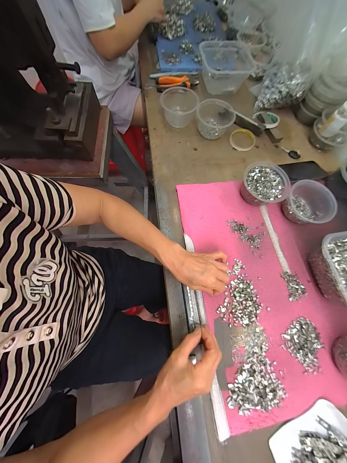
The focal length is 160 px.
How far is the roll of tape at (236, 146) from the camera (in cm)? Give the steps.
Endpoints: (229, 140), (255, 140)
Real size: about 8.8 cm
Apparent size = 255 - 229 = 26 px
Distance = focal length * real size / apparent size = 160 * 8.8 / 26 = 54.2 cm
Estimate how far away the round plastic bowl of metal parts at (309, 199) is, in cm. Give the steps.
Endpoints: (281, 204), (337, 204)
Real size: about 14.3 cm
Apparent size = 337 - 281 = 56 px
Distance = focal length * real size / apparent size = 160 * 14.3 / 56 = 40.9 cm
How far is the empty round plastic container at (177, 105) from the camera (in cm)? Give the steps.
Endpoints: (179, 86), (179, 128)
Real size: about 13.4 cm
Apparent size = 128 - 86 = 42 px
Distance = focal length * real size / apparent size = 160 * 13.4 / 42 = 51.0 cm
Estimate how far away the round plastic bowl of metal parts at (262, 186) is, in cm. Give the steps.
Endpoints: (240, 185), (290, 185)
Real size: about 13.3 cm
Apparent size = 290 - 240 = 50 px
Distance = focal length * real size / apparent size = 160 * 13.3 / 50 = 42.6 cm
